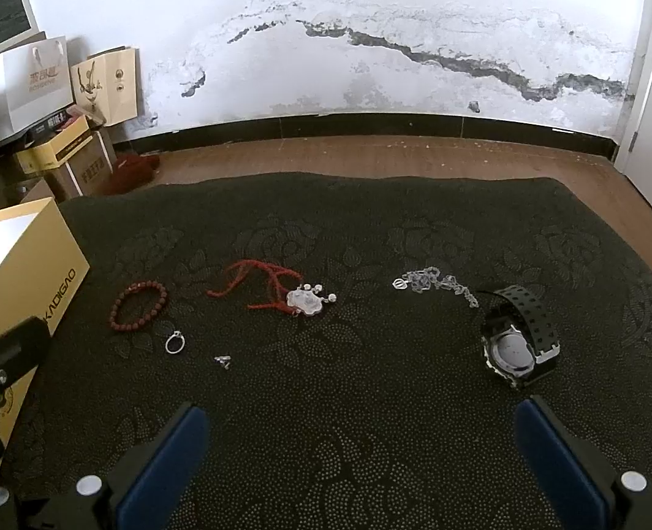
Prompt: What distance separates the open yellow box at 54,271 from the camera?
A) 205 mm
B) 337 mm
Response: B) 337 mm

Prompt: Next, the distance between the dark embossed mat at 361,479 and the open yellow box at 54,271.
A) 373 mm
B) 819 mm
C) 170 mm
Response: A) 373 mm

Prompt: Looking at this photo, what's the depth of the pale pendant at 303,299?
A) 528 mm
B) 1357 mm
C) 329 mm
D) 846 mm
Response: C) 329 mm

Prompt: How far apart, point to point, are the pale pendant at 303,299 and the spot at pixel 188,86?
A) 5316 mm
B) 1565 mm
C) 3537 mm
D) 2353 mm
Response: B) 1565 mm

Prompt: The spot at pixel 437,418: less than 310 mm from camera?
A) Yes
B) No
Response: A) Yes

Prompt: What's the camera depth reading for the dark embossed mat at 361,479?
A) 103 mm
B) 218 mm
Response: B) 218 mm

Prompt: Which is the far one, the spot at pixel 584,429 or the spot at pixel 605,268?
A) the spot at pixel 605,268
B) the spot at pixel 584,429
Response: A) the spot at pixel 605,268

